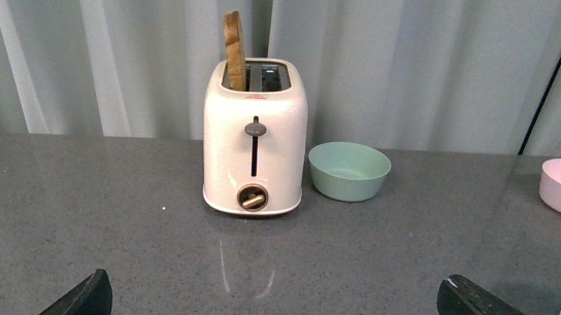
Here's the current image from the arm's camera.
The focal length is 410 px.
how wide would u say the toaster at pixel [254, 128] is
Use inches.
4.8 inches
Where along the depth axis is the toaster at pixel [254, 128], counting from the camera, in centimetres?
45.0 centimetres
